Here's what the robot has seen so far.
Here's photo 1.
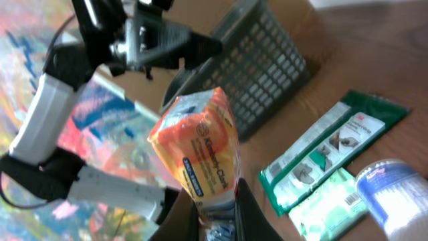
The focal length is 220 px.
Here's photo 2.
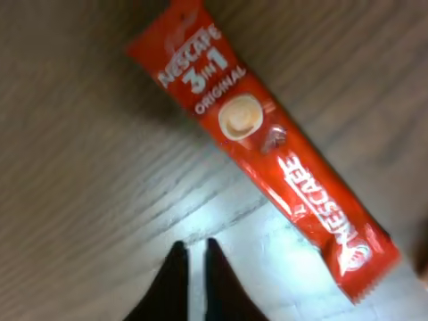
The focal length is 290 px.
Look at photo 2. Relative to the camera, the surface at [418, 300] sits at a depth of 6.2 inches.
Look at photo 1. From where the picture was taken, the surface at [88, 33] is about 13.4 inches away.
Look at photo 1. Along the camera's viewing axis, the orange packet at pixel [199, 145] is 2.7 inches out.
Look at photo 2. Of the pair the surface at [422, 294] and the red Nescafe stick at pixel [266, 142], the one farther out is the surface at [422, 294].
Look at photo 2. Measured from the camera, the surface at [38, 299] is 6.5 inches away.
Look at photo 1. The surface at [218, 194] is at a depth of 3.1 inches.
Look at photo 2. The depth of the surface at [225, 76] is 4.6 inches.
